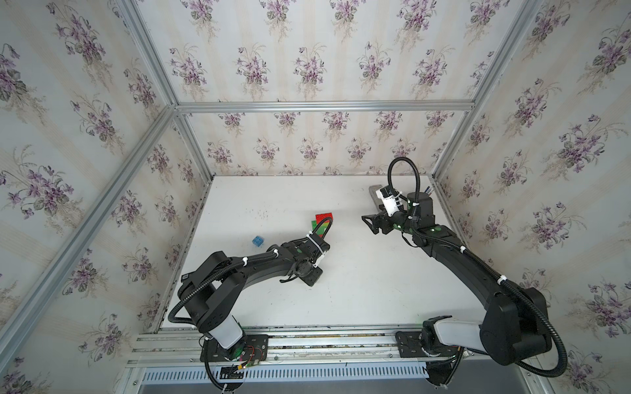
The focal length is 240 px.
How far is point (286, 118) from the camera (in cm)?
103.1
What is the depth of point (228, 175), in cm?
124.0
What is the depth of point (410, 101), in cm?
97.3
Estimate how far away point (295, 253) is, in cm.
63.5
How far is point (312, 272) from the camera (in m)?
0.78
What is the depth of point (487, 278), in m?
0.47
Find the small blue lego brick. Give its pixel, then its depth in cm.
(258, 240), 97.0 cm
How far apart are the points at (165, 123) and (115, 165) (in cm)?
23.5
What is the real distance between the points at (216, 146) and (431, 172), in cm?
109.1
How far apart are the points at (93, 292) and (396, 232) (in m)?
0.85
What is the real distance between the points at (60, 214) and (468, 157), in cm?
135.0
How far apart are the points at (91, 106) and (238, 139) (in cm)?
52.7
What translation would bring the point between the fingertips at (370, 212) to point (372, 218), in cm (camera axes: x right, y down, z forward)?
-1.5, 1.4, -10.1
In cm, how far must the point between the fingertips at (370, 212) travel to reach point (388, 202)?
11.3
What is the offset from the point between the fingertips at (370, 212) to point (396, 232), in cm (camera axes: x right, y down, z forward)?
6.3, 6.0, -8.7
